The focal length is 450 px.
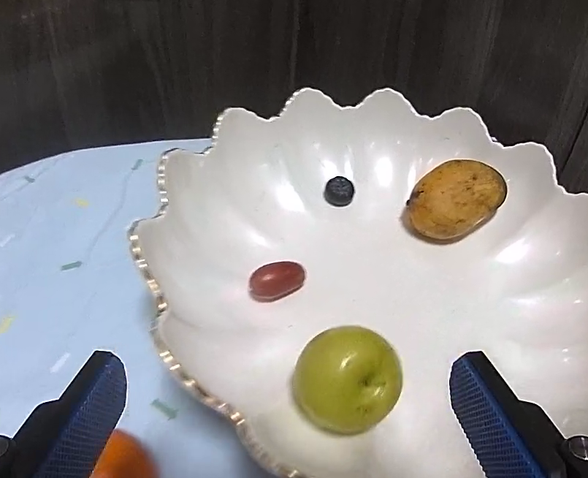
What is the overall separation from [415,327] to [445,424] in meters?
0.062

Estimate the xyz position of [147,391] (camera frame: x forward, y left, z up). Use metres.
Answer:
(0.214, 0.075, -0.079)

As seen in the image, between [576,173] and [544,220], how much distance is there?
16.6 centimetres

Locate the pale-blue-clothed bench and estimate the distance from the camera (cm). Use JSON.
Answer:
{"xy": [0, 291], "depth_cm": 24.4}

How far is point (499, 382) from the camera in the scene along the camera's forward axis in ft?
0.298

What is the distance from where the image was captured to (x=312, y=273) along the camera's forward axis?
0.907 feet

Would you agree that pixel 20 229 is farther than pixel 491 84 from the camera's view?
No

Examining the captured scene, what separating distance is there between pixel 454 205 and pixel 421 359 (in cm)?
10.5

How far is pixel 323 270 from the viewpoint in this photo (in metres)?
0.280

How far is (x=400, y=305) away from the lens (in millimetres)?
262

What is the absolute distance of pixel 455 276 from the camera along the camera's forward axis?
28.0 cm

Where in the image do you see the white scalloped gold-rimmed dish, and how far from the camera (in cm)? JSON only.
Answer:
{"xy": [548, 291], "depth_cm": 25.8}

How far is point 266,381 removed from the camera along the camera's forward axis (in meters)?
0.213

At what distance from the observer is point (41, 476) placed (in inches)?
2.44

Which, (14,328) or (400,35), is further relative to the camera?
(400,35)

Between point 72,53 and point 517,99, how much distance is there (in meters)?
0.444

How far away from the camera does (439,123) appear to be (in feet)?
1.042

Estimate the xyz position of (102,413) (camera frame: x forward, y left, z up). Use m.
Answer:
(0.091, 0.044, -0.040)

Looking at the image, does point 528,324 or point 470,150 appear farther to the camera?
point 470,150
